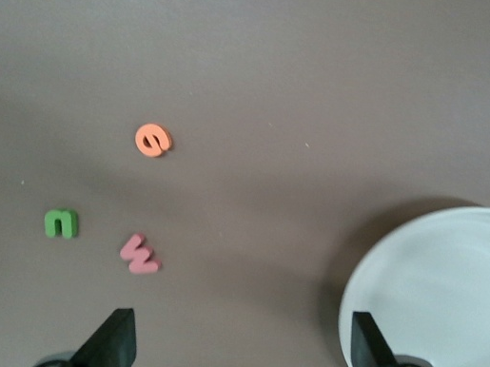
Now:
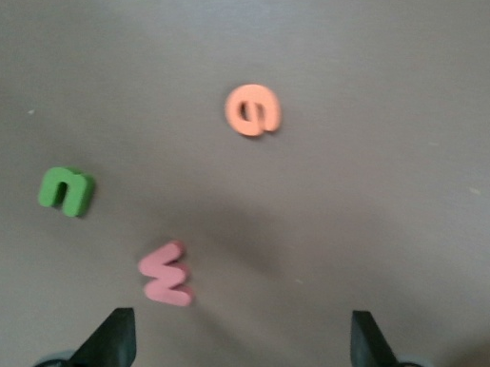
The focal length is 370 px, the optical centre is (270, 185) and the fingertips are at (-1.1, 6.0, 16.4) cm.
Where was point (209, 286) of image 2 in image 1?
[168, 254]
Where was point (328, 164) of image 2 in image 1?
[211, 157]
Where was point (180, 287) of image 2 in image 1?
[150, 260]
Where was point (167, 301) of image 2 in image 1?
[145, 271]
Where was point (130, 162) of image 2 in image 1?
[93, 193]
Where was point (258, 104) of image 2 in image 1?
[154, 135]
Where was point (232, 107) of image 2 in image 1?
[140, 142]
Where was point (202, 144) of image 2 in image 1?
[131, 169]
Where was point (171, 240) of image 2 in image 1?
[134, 232]
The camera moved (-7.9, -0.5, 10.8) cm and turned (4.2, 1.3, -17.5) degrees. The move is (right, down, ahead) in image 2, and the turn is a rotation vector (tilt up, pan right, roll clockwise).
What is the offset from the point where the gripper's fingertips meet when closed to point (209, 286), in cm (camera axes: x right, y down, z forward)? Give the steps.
Match in image 1: (168, 254)
Lens distortion: small
Corrected for the turn = (168, 254) rotated by (-4.2, -1.3, 17.5) degrees = (137, 247)
Disparity in x = 137 - 209 = -72 px
Pixels from centre = 137 - 270 = -133 px
Depth = (focal length * move right - pixels from centre * move ahead) / disparity = (370 * (-7.9) - (-133) * 10.8) / (-72) = (-2923 - (-1436.4)) / (-72) = -1486.6 / (-72) = 20.6 cm
Right of the camera = (x - centre x) * depth / focal length = (209 - 270) * 20.6 / 370 = -3.4 cm
Down from the camera = (y - centre y) * depth / focal length = (286 - 185) * 20.6 / 370 = 5.6 cm
Offset = (right, down, depth) - fingertips = (-3.4, 5.6, 20.6) - (-1.1, 6.0, 16.4) = (-2.3, -0.4, 4.2) cm
Would closing now pinch that exact spot? no
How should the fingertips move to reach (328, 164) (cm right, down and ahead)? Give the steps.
Match in image 1: (211, 157)
Lens distortion: small
Corrected for the turn = (211, 157) rotated by (-4.2, -1.3, 17.5) degrees = (210, 166)
Disparity in x = 210 - 328 = -118 px
Pixels from centre = 210 - 270 = -60 px
Depth = (focal length * move right - pixels from centre * move ahead) / disparity = (370 * (-7.9) - (-60) * 10.8) / (-118) = (-2923 - (-648)) / (-118) = -2275 / (-118) = 19.3 cm
Right of the camera = (x - centre x) * depth / focal length = (328 - 270) * 19.3 / 370 = 3.0 cm
Down from the camera = (y - centre y) * depth / focal length = (164 - 185) * 19.3 / 370 = -1.1 cm
Offset = (right, down, depth) - fingertips = (3.0, -1.1, 19.3) - (-1.1, 6.0, 16.4) = (4.1, -7.1, 2.9) cm
Would closing now pinch that exact spot? no
